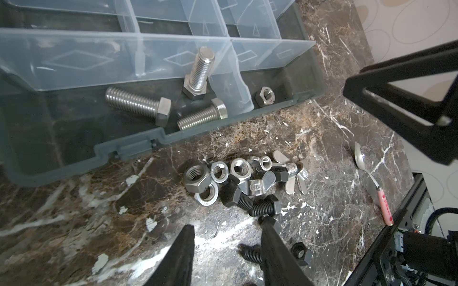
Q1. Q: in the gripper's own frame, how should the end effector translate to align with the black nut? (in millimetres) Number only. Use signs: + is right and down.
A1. (93, 114)

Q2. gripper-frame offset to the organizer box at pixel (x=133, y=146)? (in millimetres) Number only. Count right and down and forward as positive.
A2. (-58, -40, 29)

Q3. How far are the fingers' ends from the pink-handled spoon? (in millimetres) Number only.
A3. 383

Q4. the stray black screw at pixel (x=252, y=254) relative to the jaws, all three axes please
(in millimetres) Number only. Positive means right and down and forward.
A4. (27, 85, 39)

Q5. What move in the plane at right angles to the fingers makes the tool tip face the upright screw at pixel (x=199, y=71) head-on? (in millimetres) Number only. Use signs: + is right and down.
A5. (-23, -76)

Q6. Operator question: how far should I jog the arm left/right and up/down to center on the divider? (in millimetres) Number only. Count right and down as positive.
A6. (12, -68)

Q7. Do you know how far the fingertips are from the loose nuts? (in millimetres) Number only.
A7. 82

